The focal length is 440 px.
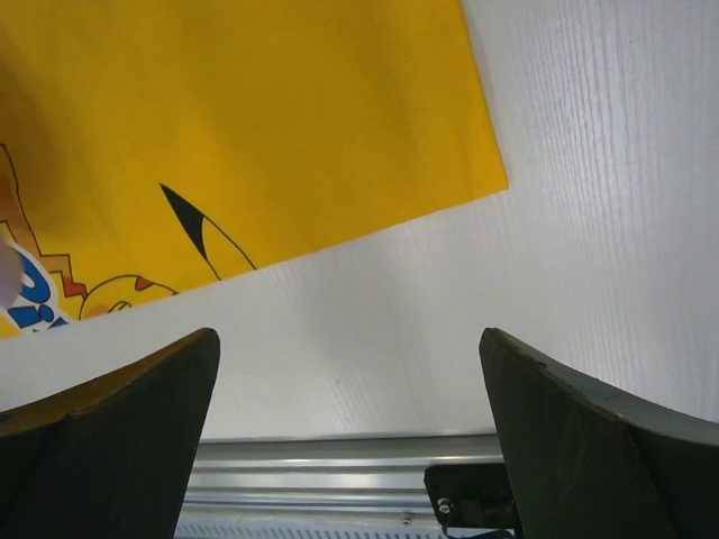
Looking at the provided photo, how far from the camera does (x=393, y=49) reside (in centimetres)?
22.9

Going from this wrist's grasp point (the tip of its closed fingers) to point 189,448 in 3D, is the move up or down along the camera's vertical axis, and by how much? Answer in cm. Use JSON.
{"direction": "down", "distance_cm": 2.9}

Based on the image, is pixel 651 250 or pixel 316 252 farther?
pixel 316 252

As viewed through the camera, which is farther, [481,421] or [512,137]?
[481,421]

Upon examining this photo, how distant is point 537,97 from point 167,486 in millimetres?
233

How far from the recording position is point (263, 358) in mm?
361

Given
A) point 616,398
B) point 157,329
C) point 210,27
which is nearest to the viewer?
point 616,398

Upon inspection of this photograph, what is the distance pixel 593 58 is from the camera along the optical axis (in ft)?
0.697

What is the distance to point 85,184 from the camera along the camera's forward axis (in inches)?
12.45

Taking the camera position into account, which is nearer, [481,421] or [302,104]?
[302,104]

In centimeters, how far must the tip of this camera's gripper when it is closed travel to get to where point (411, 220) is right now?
14.1

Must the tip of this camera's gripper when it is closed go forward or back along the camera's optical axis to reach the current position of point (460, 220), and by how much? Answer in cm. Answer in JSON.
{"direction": "forward", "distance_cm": 11.8}

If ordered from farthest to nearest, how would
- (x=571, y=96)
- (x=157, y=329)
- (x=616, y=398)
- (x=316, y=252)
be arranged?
(x=157, y=329), (x=316, y=252), (x=571, y=96), (x=616, y=398)

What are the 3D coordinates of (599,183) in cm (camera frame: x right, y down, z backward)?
(13.1, -4.9, -23.9)

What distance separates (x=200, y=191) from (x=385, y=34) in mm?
156

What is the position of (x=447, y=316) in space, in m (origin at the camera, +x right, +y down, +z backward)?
(0.060, 0.029, -0.302)

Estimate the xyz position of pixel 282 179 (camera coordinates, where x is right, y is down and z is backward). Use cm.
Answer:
(-4.9, -6.0, -28.0)

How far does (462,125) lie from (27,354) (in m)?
0.461

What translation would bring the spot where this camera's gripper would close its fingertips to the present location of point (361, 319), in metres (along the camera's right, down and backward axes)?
(0.005, 0.013, -0.171)

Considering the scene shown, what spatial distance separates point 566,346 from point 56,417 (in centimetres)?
29.1

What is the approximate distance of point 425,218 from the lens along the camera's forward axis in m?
0.271

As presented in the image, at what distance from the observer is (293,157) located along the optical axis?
27.1 centimetres

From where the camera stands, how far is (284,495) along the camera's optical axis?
444 millimetres

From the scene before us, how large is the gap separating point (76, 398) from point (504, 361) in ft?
0.345

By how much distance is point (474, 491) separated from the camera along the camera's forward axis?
37.3 cm

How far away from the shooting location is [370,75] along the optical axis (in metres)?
0.238

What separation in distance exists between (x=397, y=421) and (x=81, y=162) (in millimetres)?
308
